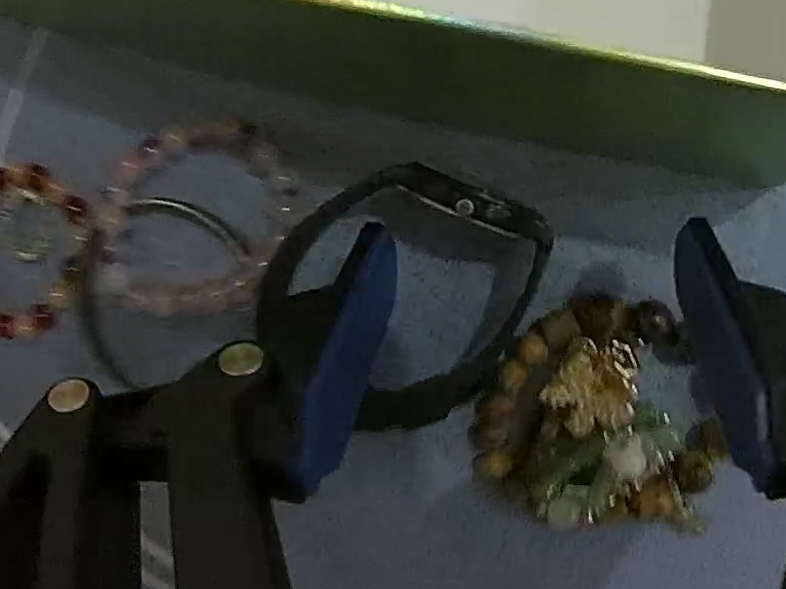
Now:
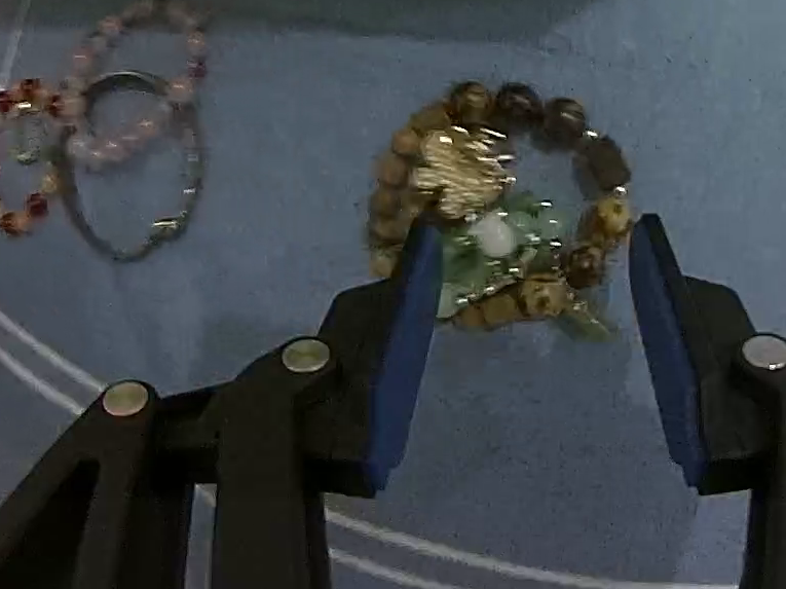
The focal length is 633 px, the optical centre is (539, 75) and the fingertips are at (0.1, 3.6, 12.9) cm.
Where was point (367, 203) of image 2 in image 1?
[475, 404]
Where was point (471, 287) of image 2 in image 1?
[594, 501]
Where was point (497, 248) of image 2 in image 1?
[625, 468]
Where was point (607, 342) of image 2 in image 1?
[700, 535]
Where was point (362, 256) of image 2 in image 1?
[462, 450]
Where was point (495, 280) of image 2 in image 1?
[615, 491]
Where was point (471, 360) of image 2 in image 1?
[570, 548]
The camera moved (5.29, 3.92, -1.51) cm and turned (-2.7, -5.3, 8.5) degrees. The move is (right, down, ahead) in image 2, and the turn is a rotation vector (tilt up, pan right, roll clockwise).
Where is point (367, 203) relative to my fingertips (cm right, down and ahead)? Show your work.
In image 1: (475, 404)
Lens distortion: large, but it has little effect on this depth
Without the rotation = (475, 404) rotated by (2.7, 5.3, -8.5) degrees = (580, 368)
Parallax in x = 580 - 367 = 213 px
Pixels from centre = 580 - 539 = 41 px
Depth = (focal length * move right - pixels from centre * move ahead) / parallax = (633 * 5.29 - 41 * (-1.51)) / 213 = (3348.57 - (-61.91)) / 213 = 3410.48 / 213 = 16.0 cm
Right of the camera ~ -4.5 cm
Down from the camera ~ 3.4 cm
Offset = (right, down, depth) - fingertips = (-4.5, 3.4, 16.0) - (0.1, 3.6, 12.9) = (-4.6, -0.2, 3.1) cm
Between the fingers? no
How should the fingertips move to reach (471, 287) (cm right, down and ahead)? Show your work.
In image 1: (594, 501)
Lens distortion: too large to triangulate
Estimated depth ~ 13.7 cm
Right of the camera ~ -1.6 cm
Down from the camera ~ 4.8 cm
Offset = (right, down, depth) - fingertips = (-1.6, 4.8, 13.7) - (0.1, 3.6, 12.9) = (-1.7, 1.2, 0.8) cm
Between the fingers? maybe
